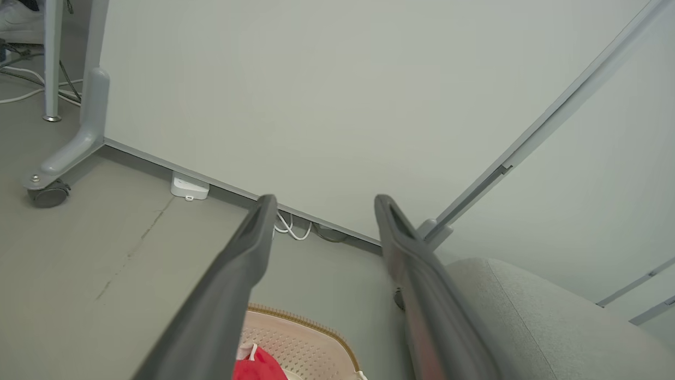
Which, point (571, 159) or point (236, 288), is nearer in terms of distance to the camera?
point (236, 288)

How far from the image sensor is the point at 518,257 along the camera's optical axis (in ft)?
3.322

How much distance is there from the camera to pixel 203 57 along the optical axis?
1.740 ft

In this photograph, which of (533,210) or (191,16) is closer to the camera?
(191,16)

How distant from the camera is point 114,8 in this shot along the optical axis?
46.6 cm

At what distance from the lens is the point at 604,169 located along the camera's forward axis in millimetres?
778

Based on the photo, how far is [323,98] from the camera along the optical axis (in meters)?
0.600

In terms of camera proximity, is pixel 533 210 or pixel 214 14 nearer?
pixel 214 14

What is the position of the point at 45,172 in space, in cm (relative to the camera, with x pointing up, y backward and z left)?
(3.3, -48.7, 57.1)

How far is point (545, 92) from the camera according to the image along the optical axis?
0.630 meters

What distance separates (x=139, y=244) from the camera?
1.831ft

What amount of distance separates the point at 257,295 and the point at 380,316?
35.9 centimetres

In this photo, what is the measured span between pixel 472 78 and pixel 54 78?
1011mm

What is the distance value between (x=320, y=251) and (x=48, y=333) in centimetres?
59.9

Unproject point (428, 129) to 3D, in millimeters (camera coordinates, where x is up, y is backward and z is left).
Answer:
(153, -665, -227)

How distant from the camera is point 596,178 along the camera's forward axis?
0.799 m

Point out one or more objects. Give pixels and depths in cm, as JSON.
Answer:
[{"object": "basket", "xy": [308, 339], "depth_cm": 48.1}]

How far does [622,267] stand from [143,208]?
1780 mm
